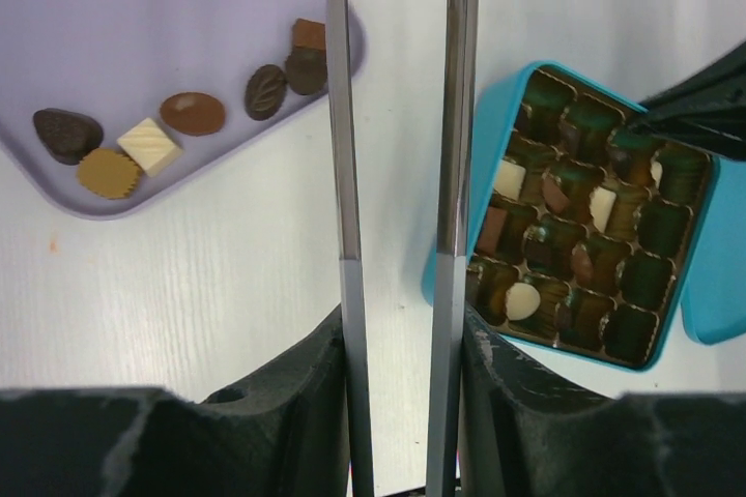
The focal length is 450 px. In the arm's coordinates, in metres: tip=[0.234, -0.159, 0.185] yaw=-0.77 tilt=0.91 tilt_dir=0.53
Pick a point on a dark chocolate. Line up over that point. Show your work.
Dark chocolate: at (68, 129)
Spot straight below the gripper: (326, 274)
Gap right in the picture ≈ -0.145 m
Gap up in the picture ≈ 0.085 m
Picture right, in the arm's axes = (cos(yaw), sin(yaw)) = (cos(-0.77), sin(-0.77)) = (0.718, -0.696)
Picture up, in the arm's axes = (-sin(yaw), cos(yaw)) = (0.696, 0.718)
Move = gap right × picture right + gap up × picture up = -0.145 × (0.718, -0.696) + 0.085 × (0.696, 0.718) = (-0.045, 0.162) m
New position = tip + move = (0.234, -0.159) + (-0.045, 0.162) = (0.189, 0.003) m
Length of the move = √((-0.045)² + 0.162²) = 0.168 m
Lined up to begin with (within 0.02 m)? 0.168 ≥ 0.02, so no
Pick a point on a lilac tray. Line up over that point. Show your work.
Lilac tray: at (93, 57)
Spot straight below the gripper: (326, 274)
Gap right in the picture ≈ -0.137 m
Gap up in the picture ≈ 0.133 m
Picture right, in the arm's axes = (cos(yaw), sin(yaw)) = (cos(-0.77), sin(-0.77)) = (0.718, -0.696)
Picture up, in the arm's axes = (-sin(yaw), cos(yaw)) = (0.696, 0.718)
Move = gap right × picture right + gap up × picture up = -0.137 × (0.718, -0.696) + 0.133 × (0.696, 0.718) = (-0.006, 0.191) m
New position = tip + move = (0.234, -0.159) + (-0.006, 0.191) = (0.228, 0.032) m
Length of the move = √((-0.006)² + 0.191²) = 0.191 m
Lined up to begin with (within 0.02 m)? 0.191 ≥ 0.02, so no
